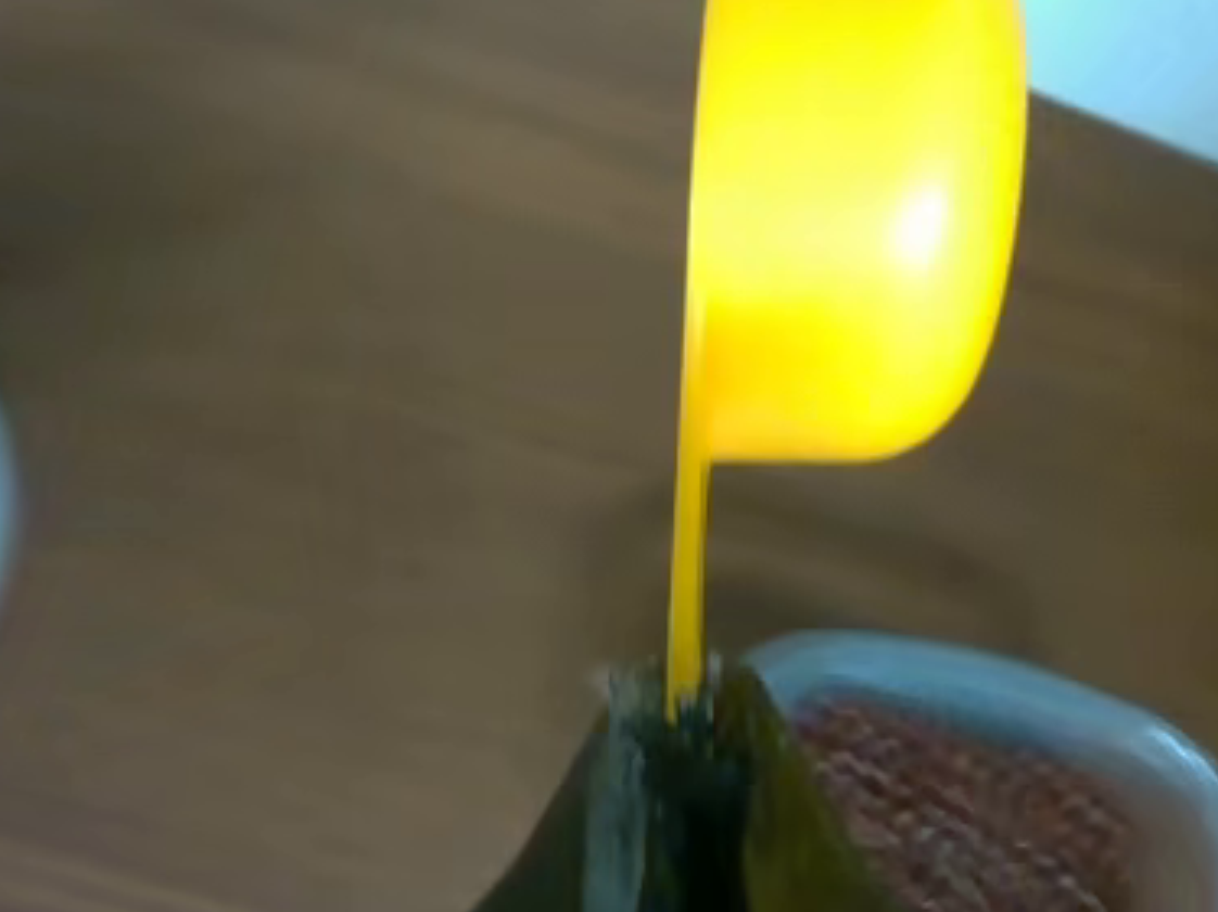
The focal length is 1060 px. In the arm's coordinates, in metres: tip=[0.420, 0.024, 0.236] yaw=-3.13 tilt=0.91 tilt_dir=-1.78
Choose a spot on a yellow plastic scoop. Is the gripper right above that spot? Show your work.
Yellow plastic scoop: at (861, 57)
Going straight down, the gripper lands at: (472, 796)
Gap right in the picture ≈ 0.007 m
Gap up in the picture ≈ 0.055 m
Picture right, in the arm's axes = (cos(yaw), sin(yaw)) = (cos(-3.13), sin(-3.13)) = (-1.000, -0.012)
Picture up, in the arm's axes = (-sin(yaw), cos(yaw)) = (0.012, -1.000)
Move = gap right × picture right + gap up × picture up = 0.007 × (-1.000, -0.012) + 0.055 × (0.012, -1.000) = (-0.006, -0.055) m
Goal = tip + move = (0.420, 0.024) + (-0.006, -0.055) = (0.414, -0.031) m
Distance to move = √((-0.006)² + (-0.055)²) = 0.055 m
Lined up (within 0.02 m)? 0.055 ≥ 0.02, so no
